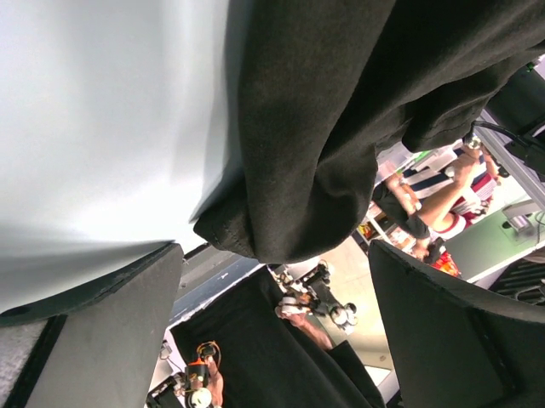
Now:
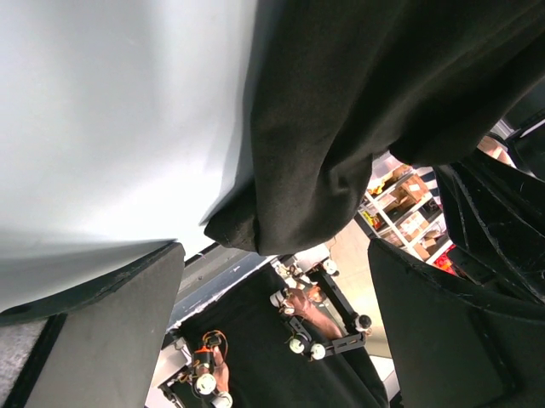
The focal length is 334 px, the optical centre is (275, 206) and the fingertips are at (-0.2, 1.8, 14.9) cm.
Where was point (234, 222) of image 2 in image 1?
[222, 219]
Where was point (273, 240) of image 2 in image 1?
[266, 245]
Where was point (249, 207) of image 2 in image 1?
[236, 203]
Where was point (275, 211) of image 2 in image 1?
[267, 211]
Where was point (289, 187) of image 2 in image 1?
[283, 184]
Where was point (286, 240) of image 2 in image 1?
[280, 246]
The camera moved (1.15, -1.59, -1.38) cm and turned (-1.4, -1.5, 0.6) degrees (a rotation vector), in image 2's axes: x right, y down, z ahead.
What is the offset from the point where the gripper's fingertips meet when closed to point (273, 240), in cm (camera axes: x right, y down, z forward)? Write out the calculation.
Match in image 1: (266, 245)
Lens distortion: small
Corrected for the turn = (266, 245) rotated by (1.4, 1.5, -0.6) degrees = (275, 237)
Parallax in y = 237 - 240 = -3 px, too small to triangulate
Depth ≈ 16.1 cm
Right of the camera = (x - centre x) × depth / focal length = (273 - 275) × 16.1 / 334 = -0.1 cm
Down from the camera = (y - centre y) × depth / focal length = (240 - 206) × 16.1 / 334 = 1.6 cm
Offset = (right, down, depth) - fingertips = (-0.1, 1.6, 16.1) - (-0.2, 1.8, 14.9) = (0.1, -0.2, 1.2) cm
Would the fingertips close on that exact spot? maybe
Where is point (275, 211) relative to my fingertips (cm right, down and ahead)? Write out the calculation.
Match in image 1: (267, 211)
Lens distortion: small
Corrected for the turn = (267, 211) rotated by (1.4, 1.5, -0.6) degrees = (276, 203)
Parallax in y = 203 - 211 = -8 px, too small to triangulate
Depth ≈ 13.6 cm
Right of the camera = (x - centre x) × depth / focal length = (275 - 275) × 13.6 / 334 = 0.0 cm
Down from the camera = (y - centre y) × depth / focal length = (211 - 206) × 13.6 / 334 = 0.2 cm
Offset = (right, down, depth) - fingertips = (0.0, 0.2, 13.6) - (-0.2, 1.8, 14.9) = (0.2, -1.6, -1.3) cm
Would the fingertips close on that exact spot? no
